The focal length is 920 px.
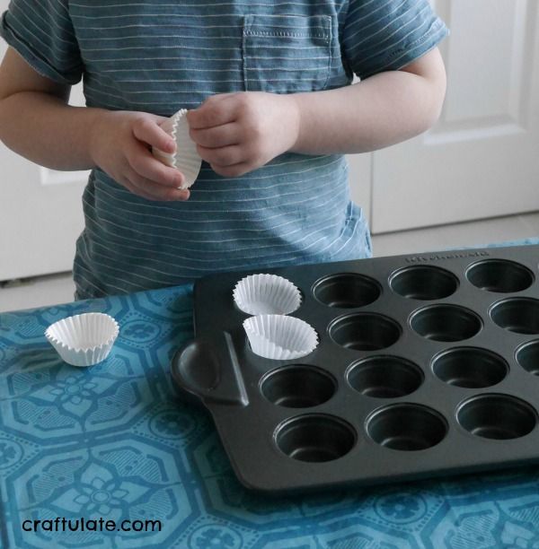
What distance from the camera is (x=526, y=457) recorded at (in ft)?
1.54

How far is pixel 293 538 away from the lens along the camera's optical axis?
17.5 inches

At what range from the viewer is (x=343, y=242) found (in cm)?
82

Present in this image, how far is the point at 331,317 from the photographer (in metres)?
0.61

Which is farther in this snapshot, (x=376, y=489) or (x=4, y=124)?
(x=4, y=124)

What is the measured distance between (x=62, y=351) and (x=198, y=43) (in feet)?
0.89

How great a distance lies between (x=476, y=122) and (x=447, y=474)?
4.61 ft

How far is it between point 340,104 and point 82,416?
1.02ft

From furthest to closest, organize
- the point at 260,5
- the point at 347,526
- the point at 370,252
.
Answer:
the point at 370,252 → the point at 260,5 → the point at 347,526

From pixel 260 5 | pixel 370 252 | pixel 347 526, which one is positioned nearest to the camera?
pixel 347 526

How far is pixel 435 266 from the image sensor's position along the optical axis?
658 millimetres

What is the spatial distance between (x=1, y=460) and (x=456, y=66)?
138 centimetres

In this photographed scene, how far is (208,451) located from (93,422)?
0.24ft

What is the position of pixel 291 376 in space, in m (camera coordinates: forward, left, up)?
(0.56, -0.01, -0.06)

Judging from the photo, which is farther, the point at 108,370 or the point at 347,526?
the point at 108,370

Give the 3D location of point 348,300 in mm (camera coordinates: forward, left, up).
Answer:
(657, -56, -18)

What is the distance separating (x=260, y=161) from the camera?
64cm

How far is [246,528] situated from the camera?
0.45 meters

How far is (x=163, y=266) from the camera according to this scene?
2.54ft

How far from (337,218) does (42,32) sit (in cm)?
30

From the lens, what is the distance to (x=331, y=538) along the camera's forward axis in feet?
1.46

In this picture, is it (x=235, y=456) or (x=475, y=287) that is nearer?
(x=235, y=456)

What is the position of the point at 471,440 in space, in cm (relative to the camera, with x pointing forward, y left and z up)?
(48, -11, -9)
